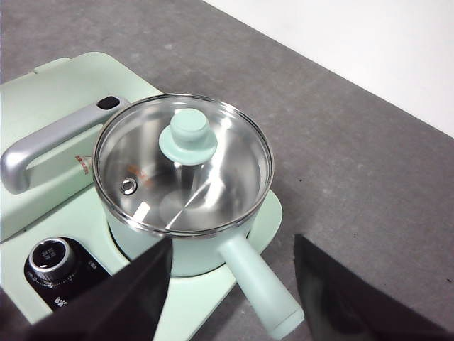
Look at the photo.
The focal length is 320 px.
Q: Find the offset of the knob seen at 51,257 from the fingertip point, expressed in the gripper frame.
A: left: 15.8 centimeters / down: 10.1 centimeters / forward: 12.9 centimeters
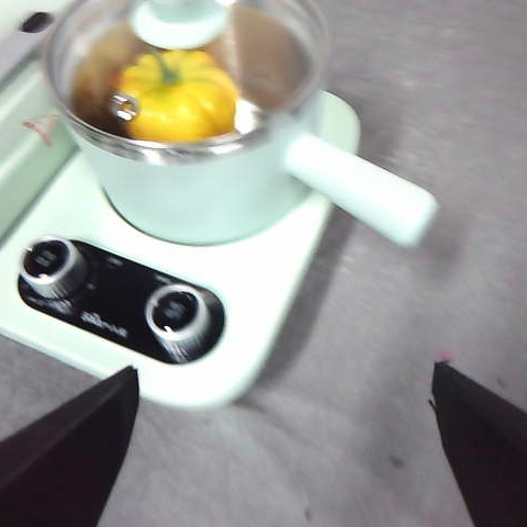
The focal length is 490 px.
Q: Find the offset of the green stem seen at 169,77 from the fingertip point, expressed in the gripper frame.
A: left: 7.4 centimeters / up: 6.7 centimeters / forward: 23.6 centimeters
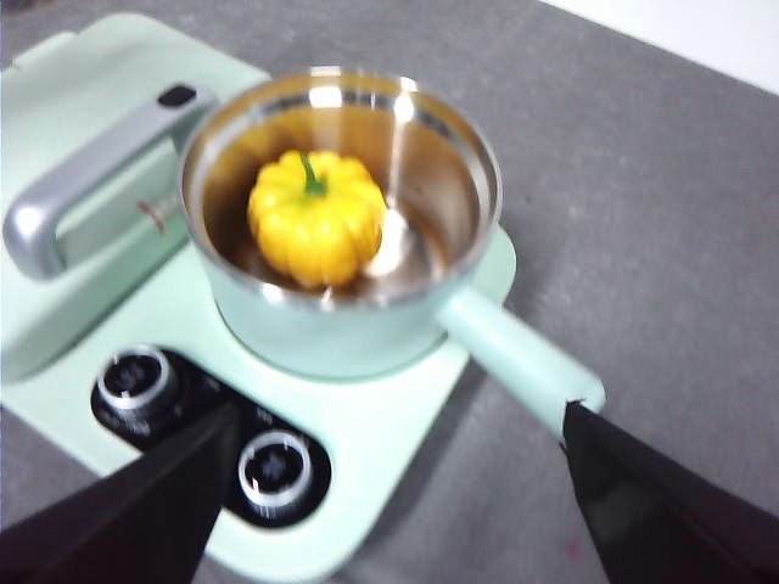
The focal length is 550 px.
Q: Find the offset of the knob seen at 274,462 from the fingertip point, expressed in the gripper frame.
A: left: 5.9 centimeters / down: 9.5 centimeters / forward: 10.5 centimeters
